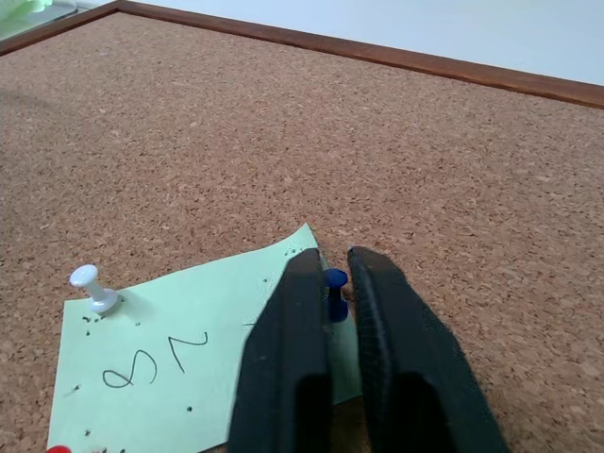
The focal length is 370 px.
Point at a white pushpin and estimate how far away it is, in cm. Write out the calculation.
Pixel: (92, 286)
Edge pixels: (78, 268), (110, 309)
Apparent size = sqrt((110 - 78)^2 + (309 - 268)^2) = 52 px
True size ≈ 1.4 cm
Distance from the camera = focal length * true size / apparent size = 370 * 1.4 / 52 = 10.0 cm
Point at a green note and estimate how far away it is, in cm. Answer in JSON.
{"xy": [190, 359], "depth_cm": 9.2}
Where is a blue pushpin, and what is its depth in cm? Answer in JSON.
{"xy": [334, 284], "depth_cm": 9.4}
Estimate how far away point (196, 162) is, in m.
0.15
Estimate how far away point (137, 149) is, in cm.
15.7
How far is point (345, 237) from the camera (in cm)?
11.7
